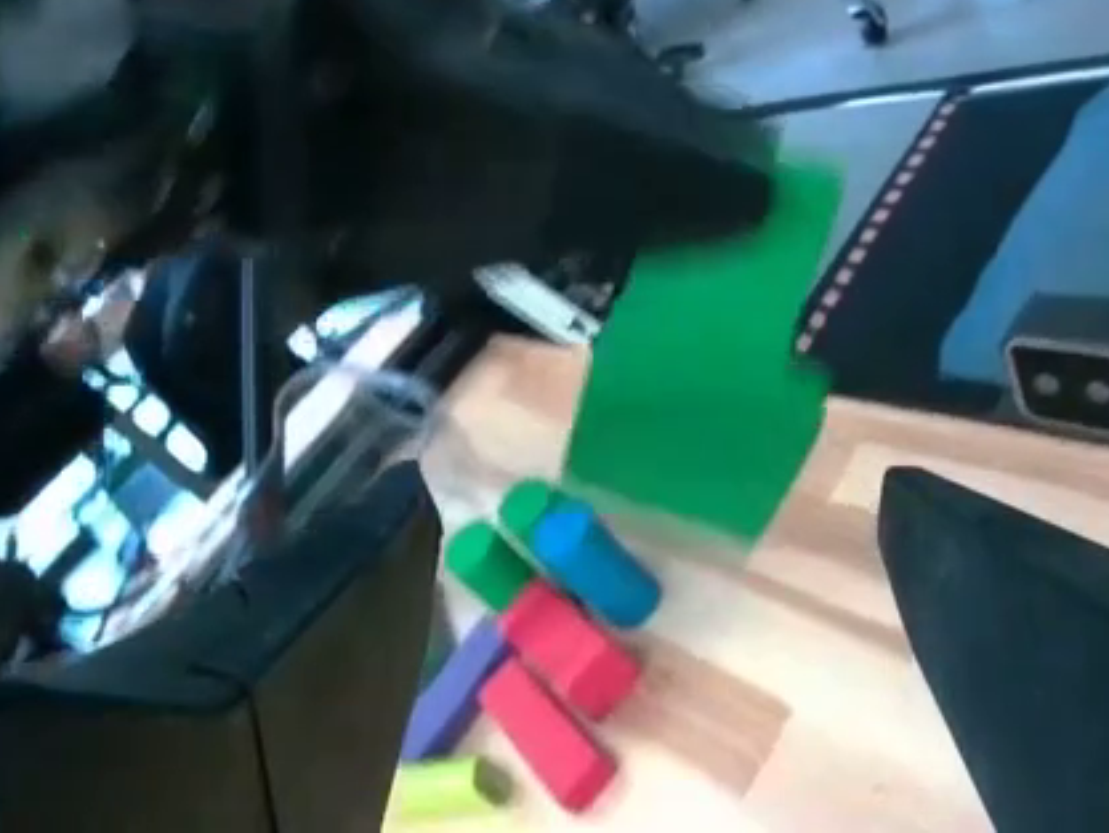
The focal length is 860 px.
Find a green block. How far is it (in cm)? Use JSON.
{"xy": [485, 562], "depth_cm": 38.3}
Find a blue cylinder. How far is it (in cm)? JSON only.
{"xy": [581, 552], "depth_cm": 36.0}
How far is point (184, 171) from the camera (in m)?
0.113
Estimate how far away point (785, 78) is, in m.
2.478
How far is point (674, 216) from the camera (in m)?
0.137
